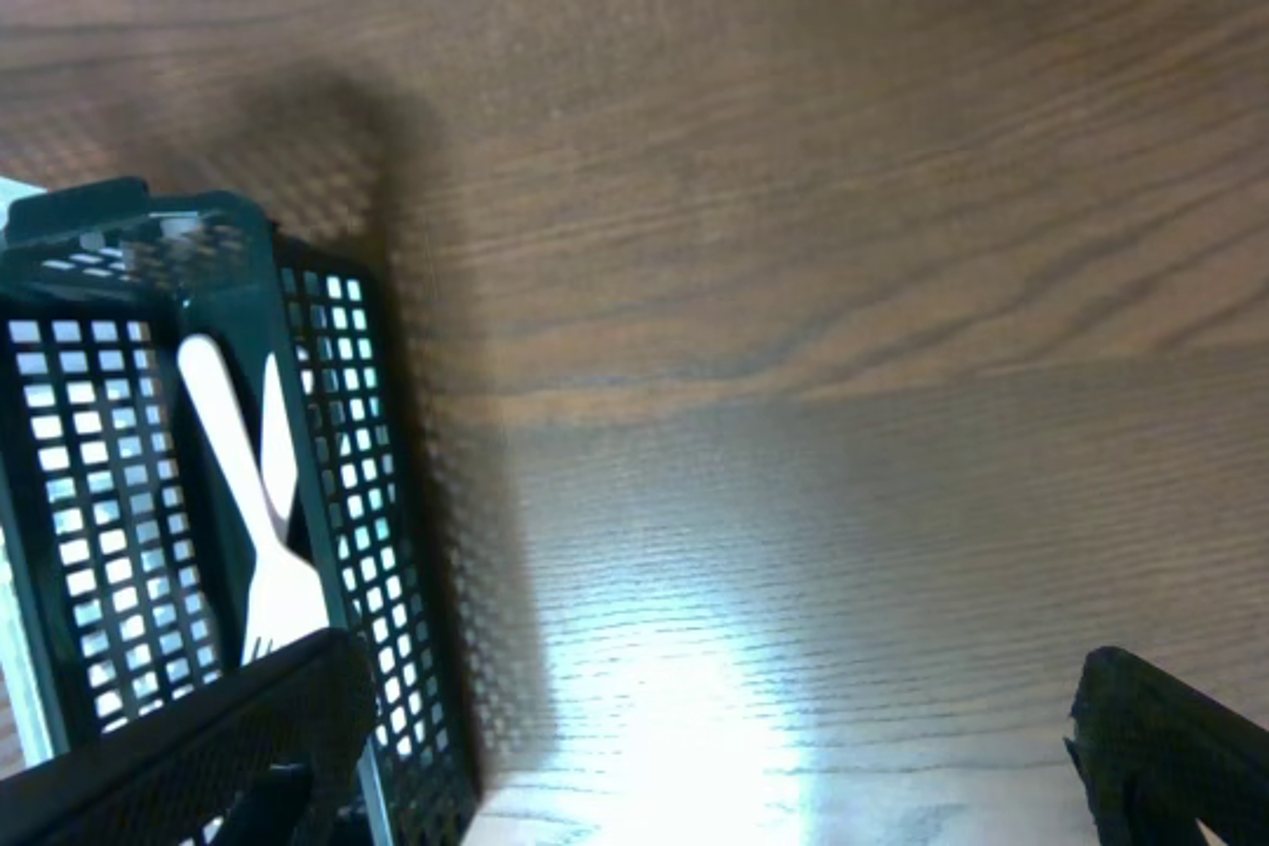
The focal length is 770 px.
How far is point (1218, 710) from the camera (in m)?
0.074
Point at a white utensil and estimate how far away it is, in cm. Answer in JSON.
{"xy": [287, 607], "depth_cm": 33.7}
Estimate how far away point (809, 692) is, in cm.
32.8
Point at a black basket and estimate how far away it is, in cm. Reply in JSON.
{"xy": [116, 271], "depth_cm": 29.4}
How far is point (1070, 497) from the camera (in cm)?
30.6
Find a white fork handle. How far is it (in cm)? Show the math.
Location: (203, 372)
Edges: (191, 336), (268, 548)
Apparent size = sqrt((268 - 191)^2 + (548 - 336)^2) = 226 px
Actual size ≈ 10.2 cm
Distance from the camera = focal length * actual size / apparent size = 770 * 10.2 / 226 = 34.8 cm
